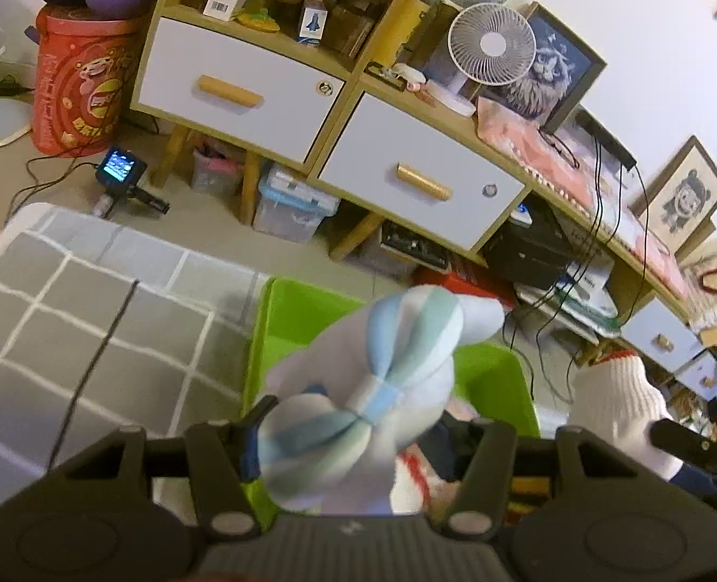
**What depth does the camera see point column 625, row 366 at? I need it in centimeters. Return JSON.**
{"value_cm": 23.5}

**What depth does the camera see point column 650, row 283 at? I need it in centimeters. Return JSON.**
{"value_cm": 87.7}

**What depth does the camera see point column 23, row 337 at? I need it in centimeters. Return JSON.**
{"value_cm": 20.9}

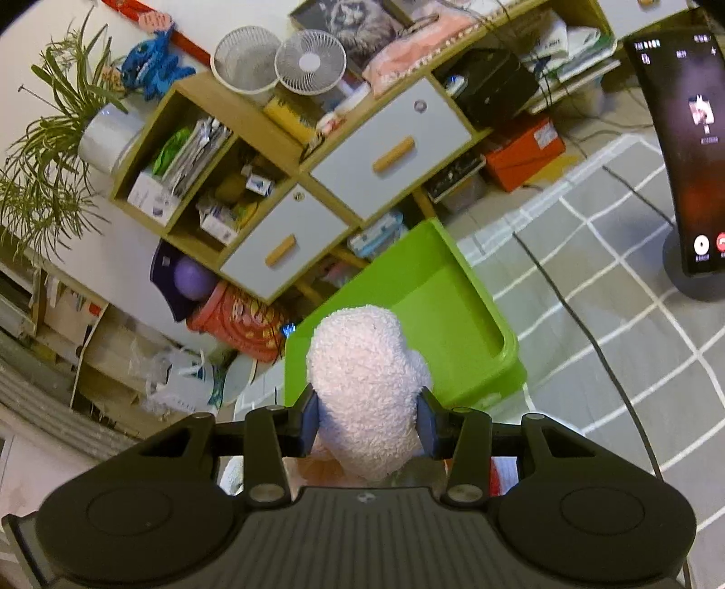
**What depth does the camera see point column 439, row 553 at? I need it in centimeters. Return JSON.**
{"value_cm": 4.1}

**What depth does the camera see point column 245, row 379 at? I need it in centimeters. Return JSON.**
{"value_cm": 134.2}

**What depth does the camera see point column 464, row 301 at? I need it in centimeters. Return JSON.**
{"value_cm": 35.1}

